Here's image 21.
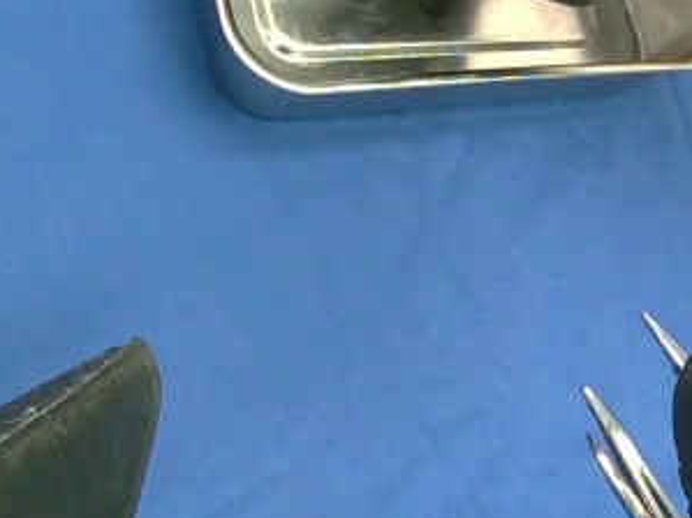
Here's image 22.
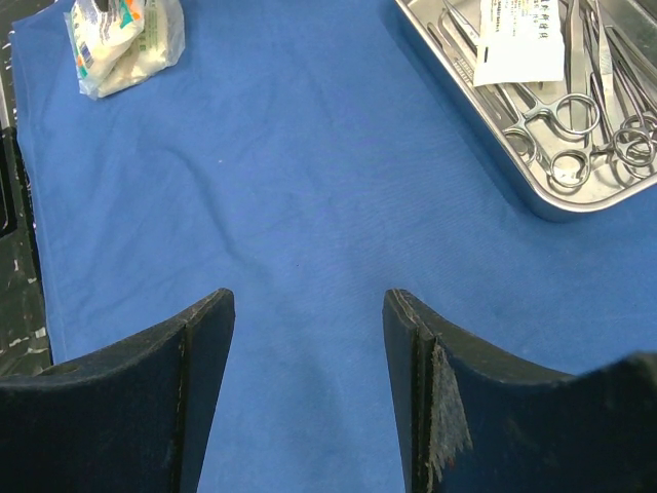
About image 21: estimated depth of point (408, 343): 35.6 centimeters.
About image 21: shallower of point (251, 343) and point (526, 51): Point (251, 343).
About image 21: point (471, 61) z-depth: 40.2 centimeters.
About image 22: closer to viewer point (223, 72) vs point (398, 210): Point (398, 210).
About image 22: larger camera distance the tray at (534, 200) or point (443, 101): Point (443, 101).
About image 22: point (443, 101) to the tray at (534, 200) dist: 10.8 centimeters.
